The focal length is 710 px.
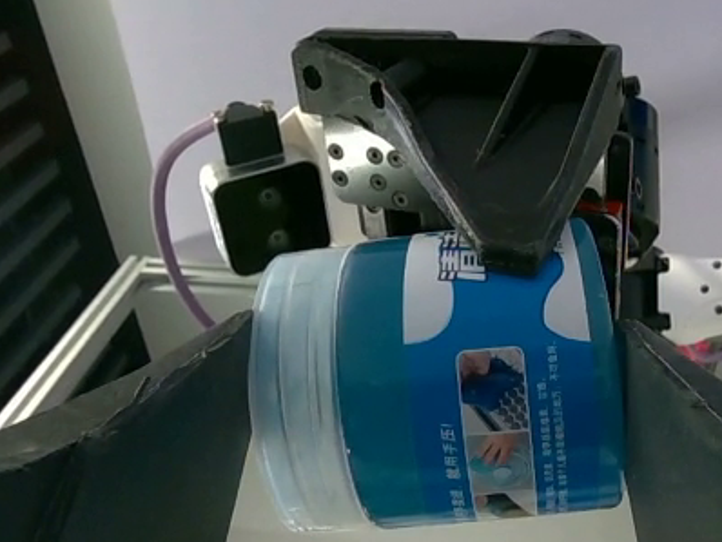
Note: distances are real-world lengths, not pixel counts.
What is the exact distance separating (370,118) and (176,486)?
13.1 centimetres

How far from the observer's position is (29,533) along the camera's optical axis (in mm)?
78

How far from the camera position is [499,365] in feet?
0.43

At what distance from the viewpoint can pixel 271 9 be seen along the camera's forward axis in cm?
72.7

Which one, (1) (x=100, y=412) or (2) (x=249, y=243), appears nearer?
(1) (x=100, y=412)

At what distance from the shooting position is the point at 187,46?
77.1cm

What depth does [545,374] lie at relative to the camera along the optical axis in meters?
0.13

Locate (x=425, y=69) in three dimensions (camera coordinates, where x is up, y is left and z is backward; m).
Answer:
(0.058, -0.019, -0.202)

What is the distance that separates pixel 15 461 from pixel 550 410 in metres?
0.09

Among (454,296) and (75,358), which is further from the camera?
(75,358)

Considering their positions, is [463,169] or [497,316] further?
[463,169]

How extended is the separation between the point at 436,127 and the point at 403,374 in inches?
2.78

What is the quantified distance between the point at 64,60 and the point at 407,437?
9.957 feet

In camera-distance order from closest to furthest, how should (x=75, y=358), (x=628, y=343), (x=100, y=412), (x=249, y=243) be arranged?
(x=100, y=412), (x=628, y=343), (x=249, y=243), (x=75, y=358)

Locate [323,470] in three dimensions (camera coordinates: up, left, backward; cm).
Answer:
(-3.9, 0.7, -14.3)

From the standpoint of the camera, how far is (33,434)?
9.3cm

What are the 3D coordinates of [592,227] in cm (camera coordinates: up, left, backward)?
(1.3, -7.1, -21.2)

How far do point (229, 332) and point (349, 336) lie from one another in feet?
0.07

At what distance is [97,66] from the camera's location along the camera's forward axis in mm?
2801

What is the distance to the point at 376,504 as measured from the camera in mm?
144

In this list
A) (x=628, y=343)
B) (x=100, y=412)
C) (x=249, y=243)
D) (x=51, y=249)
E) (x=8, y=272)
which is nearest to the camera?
(x=100, y=412)

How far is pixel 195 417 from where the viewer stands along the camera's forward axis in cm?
11.7

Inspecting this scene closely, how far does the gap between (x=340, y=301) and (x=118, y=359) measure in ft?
11.62
